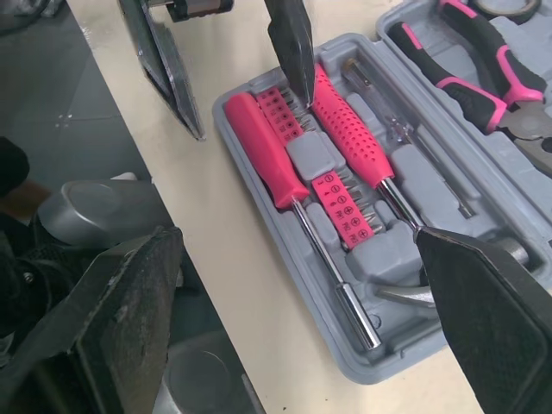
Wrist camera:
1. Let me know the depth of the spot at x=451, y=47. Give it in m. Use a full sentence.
The spot at x=451, y=47 is at a depth of 0.227 m.
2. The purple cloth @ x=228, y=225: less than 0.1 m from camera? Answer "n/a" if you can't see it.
n/a
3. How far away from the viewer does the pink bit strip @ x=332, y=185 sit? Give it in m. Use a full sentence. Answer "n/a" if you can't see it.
The pink bit strip @ x=332, y=185 appears at a camera distance of 0.202 m.
